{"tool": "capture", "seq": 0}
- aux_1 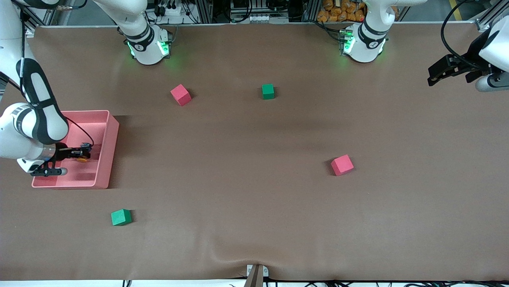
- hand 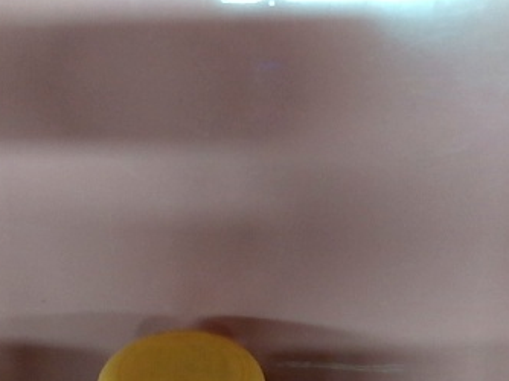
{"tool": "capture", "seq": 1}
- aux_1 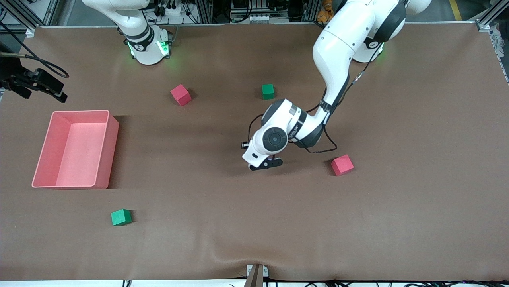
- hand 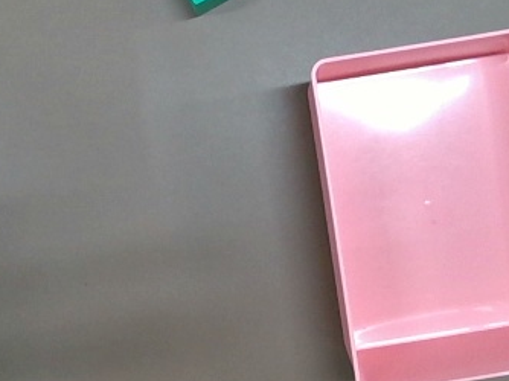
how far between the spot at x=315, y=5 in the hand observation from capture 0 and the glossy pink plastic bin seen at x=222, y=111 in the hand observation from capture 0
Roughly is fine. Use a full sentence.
In the real scene, the spot at x=315, y=5 in the hand observation from capture 0 and the glossy pink plastic bin seen at x=222, y=111 in the hand observation from capture 0 are separated by 3 centimetres, point to point.

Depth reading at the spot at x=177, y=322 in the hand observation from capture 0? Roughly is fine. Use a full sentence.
The spot at x=177, y=322 in the hand observation from capture 0 sits 16 centimetres from the camera.

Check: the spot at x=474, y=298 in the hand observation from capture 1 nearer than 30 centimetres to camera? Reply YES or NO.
NO

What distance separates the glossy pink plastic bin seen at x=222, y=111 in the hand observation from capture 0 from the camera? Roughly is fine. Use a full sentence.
The distance from the camera to the glossy pink plastic bin seen at x=222, y=111 in the hand observation from capture 0 is 15 centimetres.

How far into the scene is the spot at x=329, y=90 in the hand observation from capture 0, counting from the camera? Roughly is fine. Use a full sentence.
From where the picture was taken, the spot at x=329, y=90 in the hand observation from capture 0 is about 14 centimetres away.

